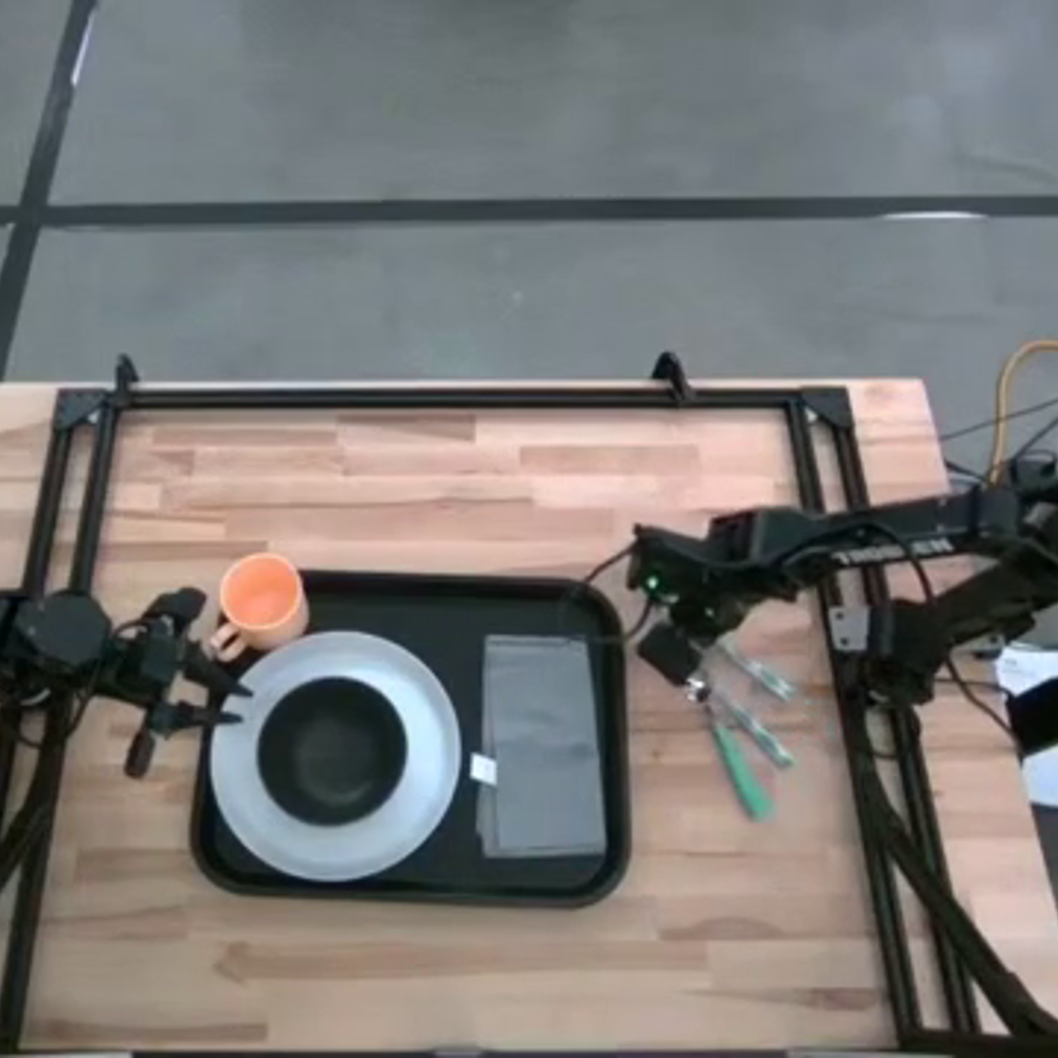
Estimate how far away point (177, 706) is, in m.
0.89
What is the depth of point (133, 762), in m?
0.86
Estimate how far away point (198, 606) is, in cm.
93.5
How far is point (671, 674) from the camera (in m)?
0.96
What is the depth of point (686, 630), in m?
0.98
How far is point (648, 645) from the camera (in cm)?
97.1
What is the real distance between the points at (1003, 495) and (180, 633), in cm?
73.4
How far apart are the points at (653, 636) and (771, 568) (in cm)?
20.0
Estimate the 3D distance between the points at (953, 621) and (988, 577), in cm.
5.2
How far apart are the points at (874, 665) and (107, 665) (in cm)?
73.9
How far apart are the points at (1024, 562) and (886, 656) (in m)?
0.22
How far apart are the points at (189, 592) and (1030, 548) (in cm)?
72.6
